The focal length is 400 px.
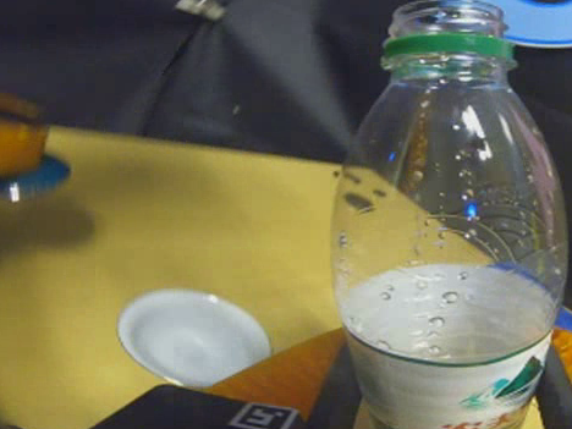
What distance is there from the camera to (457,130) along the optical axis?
0.263 ft

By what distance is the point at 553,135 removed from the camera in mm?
394

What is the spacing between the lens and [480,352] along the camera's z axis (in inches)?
3.19

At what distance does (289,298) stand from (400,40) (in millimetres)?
249

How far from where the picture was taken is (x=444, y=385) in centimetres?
8.6

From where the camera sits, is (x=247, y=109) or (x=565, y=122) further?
(x=247, y=109)

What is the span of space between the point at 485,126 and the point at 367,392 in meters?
0.096

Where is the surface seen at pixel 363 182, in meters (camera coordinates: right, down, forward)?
(0.019, -0.009, 0.094)

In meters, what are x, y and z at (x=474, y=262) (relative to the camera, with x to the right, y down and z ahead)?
(0.042, 0.013, 0.080)

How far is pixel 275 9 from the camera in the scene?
53.8cm

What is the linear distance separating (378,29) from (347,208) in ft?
1.588

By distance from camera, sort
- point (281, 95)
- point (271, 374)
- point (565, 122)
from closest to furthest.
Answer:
point (271, 374) < point (565, 122) < point (281, 95)

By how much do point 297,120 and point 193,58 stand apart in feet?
0.808

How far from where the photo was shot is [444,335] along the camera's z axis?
0.084m

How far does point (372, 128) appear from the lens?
0.095m

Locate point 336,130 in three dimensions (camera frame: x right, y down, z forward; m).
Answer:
(0.072, -0.141, 0.567)

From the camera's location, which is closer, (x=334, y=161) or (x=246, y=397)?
(x=246, y=397)

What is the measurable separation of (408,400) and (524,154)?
0.082 m

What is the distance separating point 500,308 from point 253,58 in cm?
59.9

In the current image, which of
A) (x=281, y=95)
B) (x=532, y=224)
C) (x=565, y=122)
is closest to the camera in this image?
(x=532, y=224)

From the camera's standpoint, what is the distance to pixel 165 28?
2.106 feet

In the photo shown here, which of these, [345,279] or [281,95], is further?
[281,95]

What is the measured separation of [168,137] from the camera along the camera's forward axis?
0.742 m
